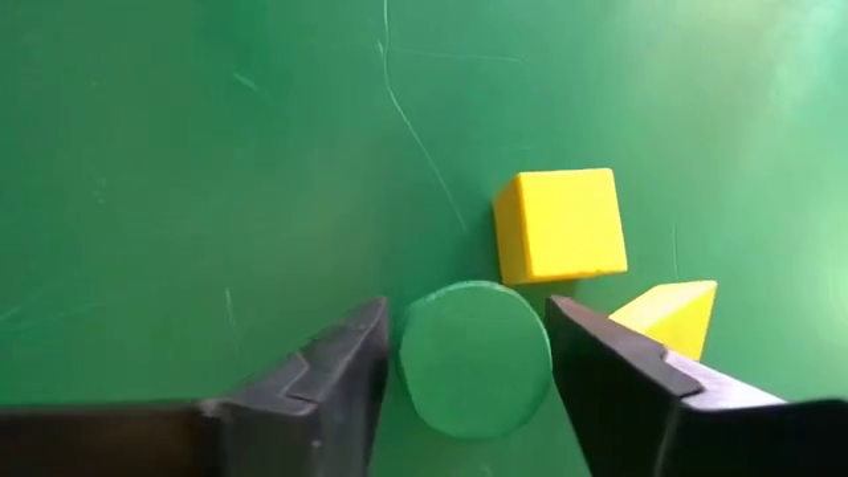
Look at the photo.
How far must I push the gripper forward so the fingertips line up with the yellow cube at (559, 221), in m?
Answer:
Something like 0.022 m.
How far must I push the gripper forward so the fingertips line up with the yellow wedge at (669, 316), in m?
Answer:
Something like 0.016 m.
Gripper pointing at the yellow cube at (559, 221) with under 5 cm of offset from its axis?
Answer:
Yes.
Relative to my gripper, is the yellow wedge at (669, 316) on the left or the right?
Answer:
It's right for the yellow wedge at (669, 316).
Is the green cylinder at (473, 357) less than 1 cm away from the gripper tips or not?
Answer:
No.
